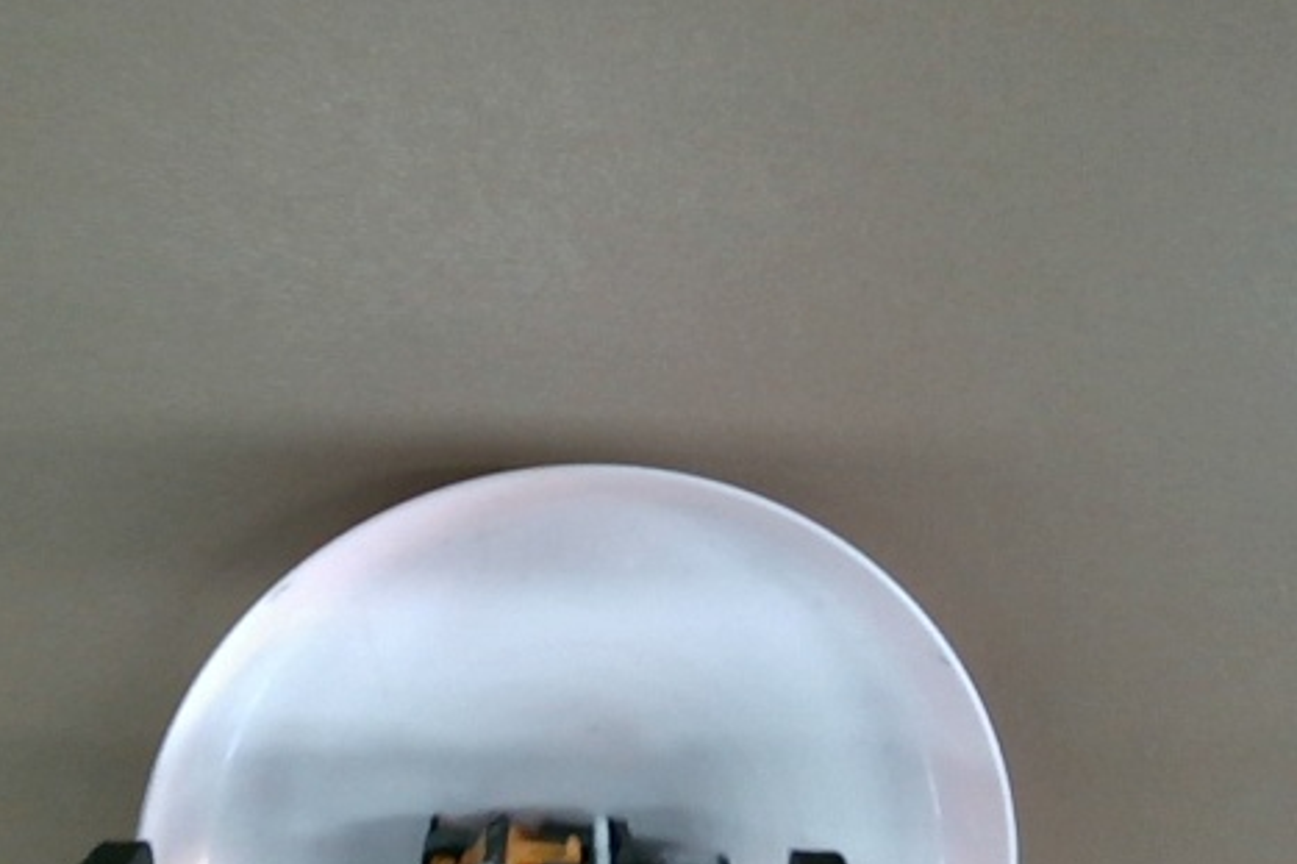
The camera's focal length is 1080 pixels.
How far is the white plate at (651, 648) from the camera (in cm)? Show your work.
True size ≈ 17.9 cm
Opposite edges: (145, 807), (1009, 807)
Size in pixels = 1009 - 145 = 864 px
Depth = focal length × true size / size in pixels = 1080 × 17.9 / 864 = 22.4 cm
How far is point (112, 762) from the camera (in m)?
0.24
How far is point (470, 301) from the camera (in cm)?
22.7
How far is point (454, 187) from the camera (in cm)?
22.4
